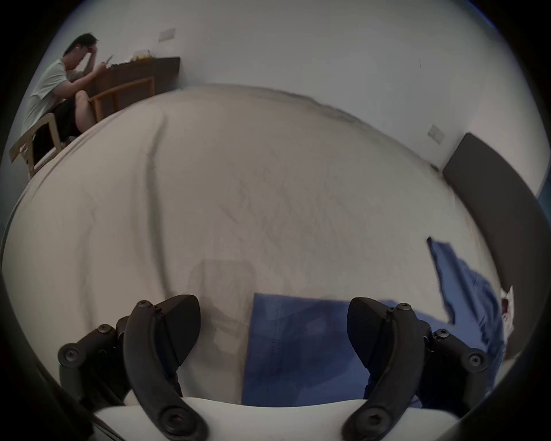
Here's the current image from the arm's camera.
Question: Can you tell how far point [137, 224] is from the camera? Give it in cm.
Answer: I'd estimate 11.3 cm.

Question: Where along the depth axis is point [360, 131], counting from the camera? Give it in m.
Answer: Looks like 0.557 m.

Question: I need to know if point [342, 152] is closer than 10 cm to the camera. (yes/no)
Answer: No

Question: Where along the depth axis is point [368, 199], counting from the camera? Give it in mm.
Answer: Roughly 216 mm from the viewpoint.

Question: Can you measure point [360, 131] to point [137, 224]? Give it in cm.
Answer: About 75.6 cm, straight-line.

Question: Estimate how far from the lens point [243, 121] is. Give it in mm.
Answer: It's about 316 mm away.

